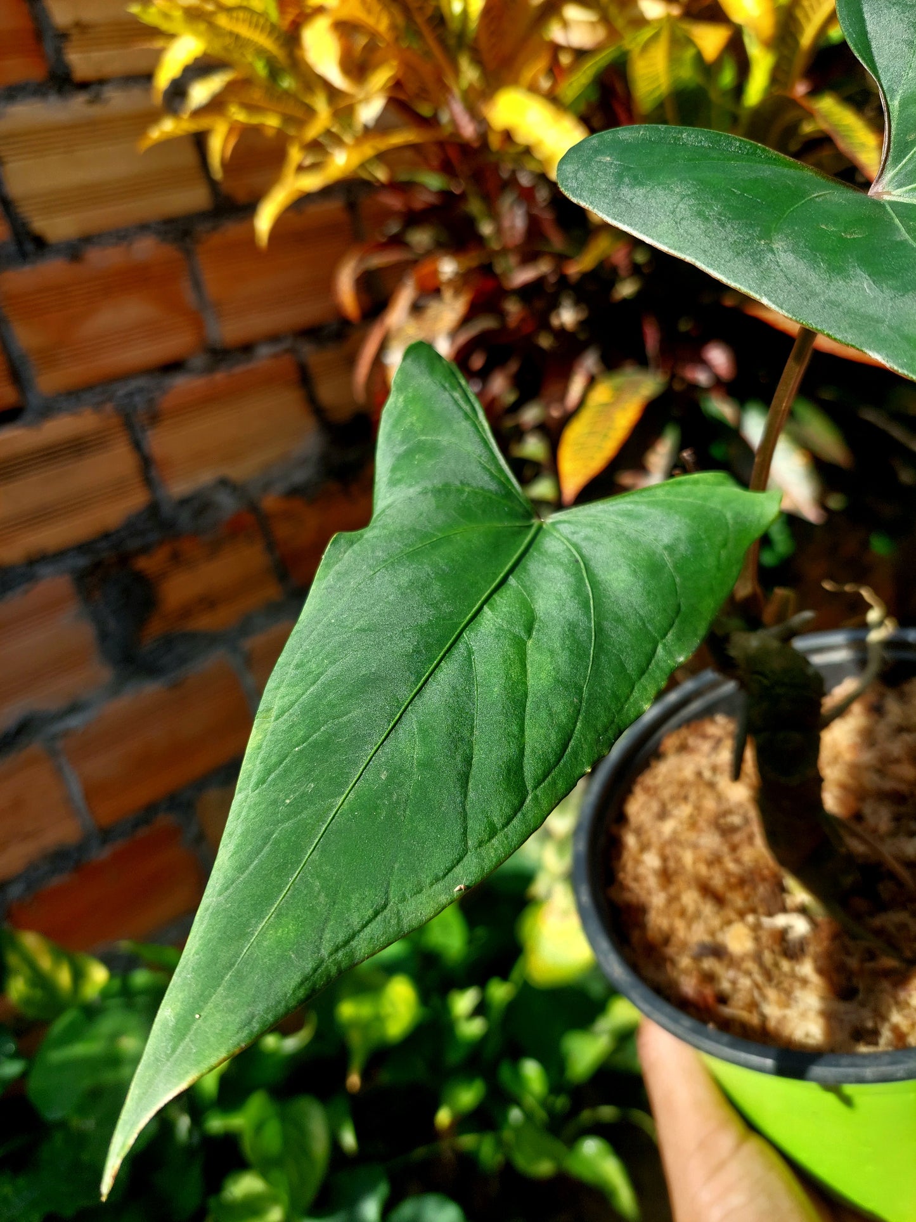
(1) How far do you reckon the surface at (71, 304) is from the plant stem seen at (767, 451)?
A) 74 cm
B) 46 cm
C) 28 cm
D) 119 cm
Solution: B
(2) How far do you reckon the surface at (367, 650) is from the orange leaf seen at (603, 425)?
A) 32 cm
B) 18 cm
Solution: A
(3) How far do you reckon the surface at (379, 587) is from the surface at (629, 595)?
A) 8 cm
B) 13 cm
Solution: A
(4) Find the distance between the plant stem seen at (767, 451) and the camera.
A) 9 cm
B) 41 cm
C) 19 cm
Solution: B
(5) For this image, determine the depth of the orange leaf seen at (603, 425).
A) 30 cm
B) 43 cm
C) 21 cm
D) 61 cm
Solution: D
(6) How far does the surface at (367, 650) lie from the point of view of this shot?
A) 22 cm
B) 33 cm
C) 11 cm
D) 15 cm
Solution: B
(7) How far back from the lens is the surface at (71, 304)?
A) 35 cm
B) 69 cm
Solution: B
